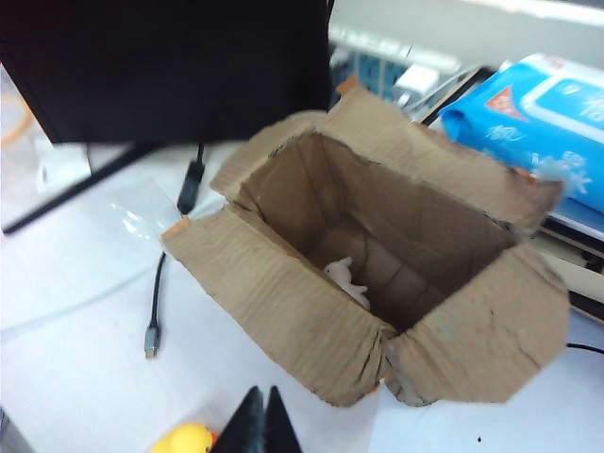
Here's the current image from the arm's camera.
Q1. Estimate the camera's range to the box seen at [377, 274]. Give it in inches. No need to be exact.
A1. Roughly 17 in.

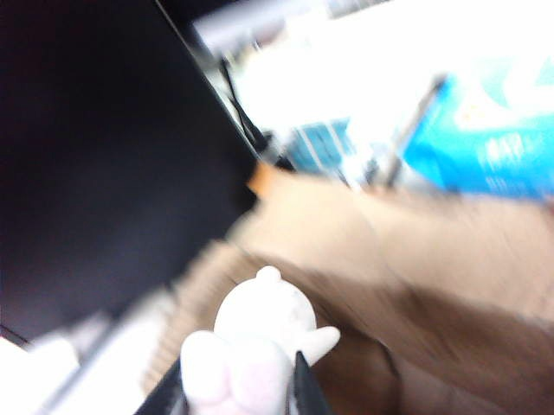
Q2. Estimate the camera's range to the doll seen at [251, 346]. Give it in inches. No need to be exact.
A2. Roughly 3 in.

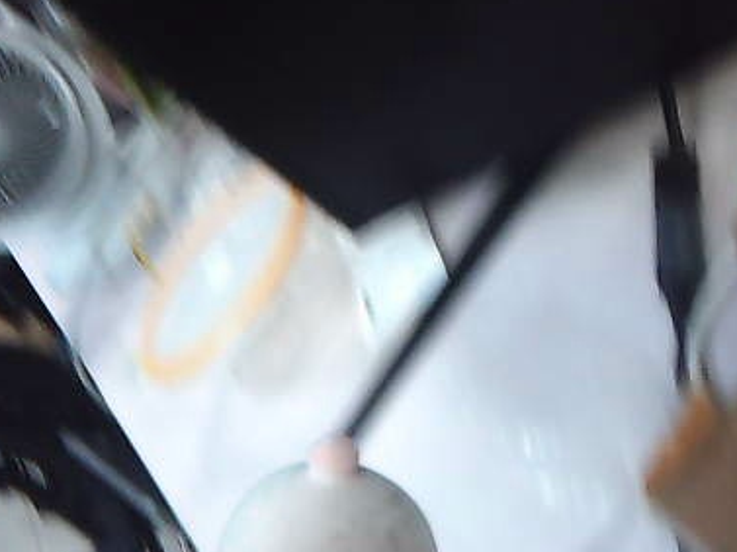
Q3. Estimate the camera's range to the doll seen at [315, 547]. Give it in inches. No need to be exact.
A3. Roughly 5 in.

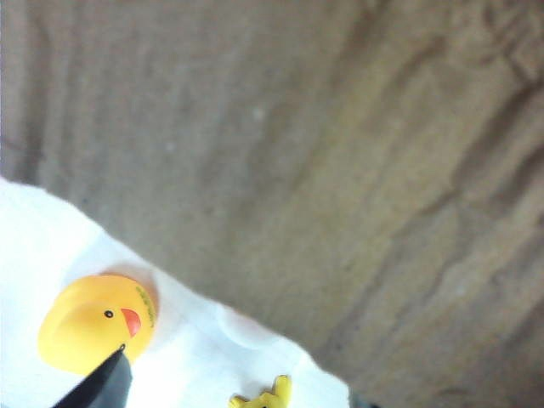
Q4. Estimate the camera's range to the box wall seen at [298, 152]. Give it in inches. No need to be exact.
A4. Roughly 2 in.

